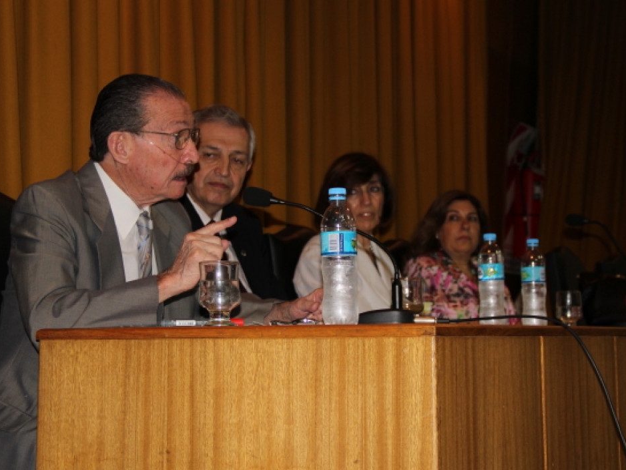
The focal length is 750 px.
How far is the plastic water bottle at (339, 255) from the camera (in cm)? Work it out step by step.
Edge pixels: (337, 187), (340, 324)
Real size across the view ≈ 28.7 cm
Size in the image = √((340 - 337)² + (324 - 187)²) = 137 px
Depth = focal length × real size / size in the image = 750 × 28.7 / 137 = 157.1 cm
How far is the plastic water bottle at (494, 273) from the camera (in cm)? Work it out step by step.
Edge pixels: (489, 233), (493, 324)
Real size across the view ≈ 33.4 cm
Size in the image = √((493 - 489)² + (324 - 233)²) = 91 px
Depth = focal length × real size / size in the image = 750 × 33.4 / 91 = 275.3 cm
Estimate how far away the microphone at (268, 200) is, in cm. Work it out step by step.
Edge pixels: (263, 189), (393, 323)
Real size across the view ≈ 39.6 cm
Size in the image = √((393 - 263)² + (323 - 189)²) = 187 px
Depth = focal length × real size / size in the image = 750 × 39.6 / 187 = 158.8 cm
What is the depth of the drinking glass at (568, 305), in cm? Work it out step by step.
Edge pixels: (569, 290), (569, 325)
Real size across the view ≈ 12.8 cm
Size in the image = 325 - 290 = 35 px
Depth = focal length × real size / size in the image = 750 × 12.8 / 35 = 274.3 cm
